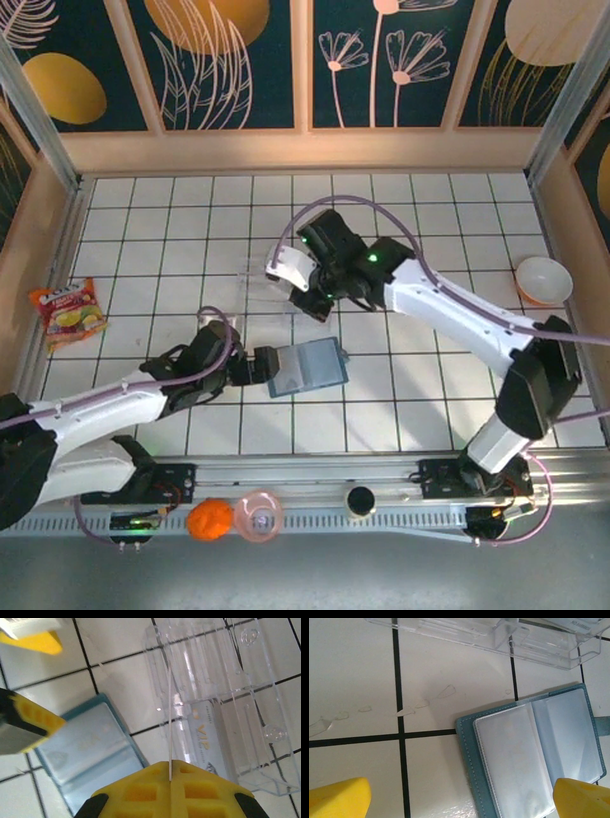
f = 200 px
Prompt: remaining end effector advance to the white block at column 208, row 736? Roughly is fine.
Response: 0.10 m

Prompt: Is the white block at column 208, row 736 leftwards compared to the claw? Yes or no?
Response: No

